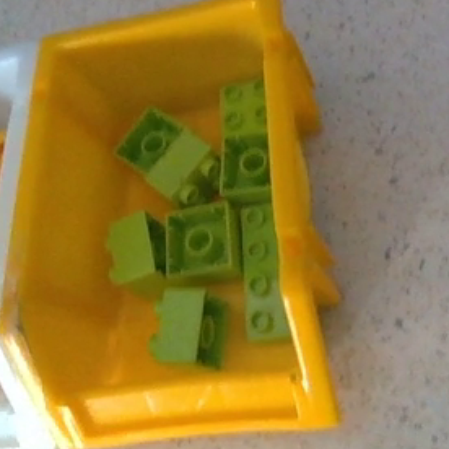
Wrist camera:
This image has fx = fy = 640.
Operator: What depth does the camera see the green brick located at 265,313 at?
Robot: approx. 28.0 cm
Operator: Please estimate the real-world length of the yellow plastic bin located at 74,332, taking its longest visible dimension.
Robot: approx. 17.9 cm
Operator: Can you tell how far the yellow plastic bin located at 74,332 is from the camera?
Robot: approx. 26.9 cm
